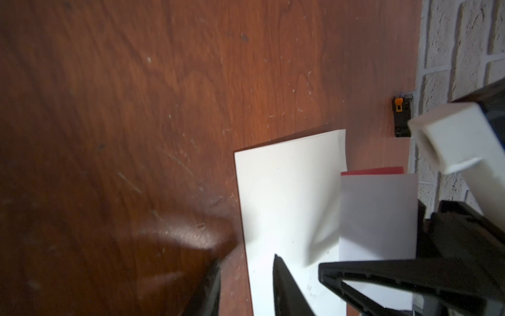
* **left/right shift for the letter at 378,216:** Right: 10 cm
* **camera range to the letter at 378,216:** 13 cm
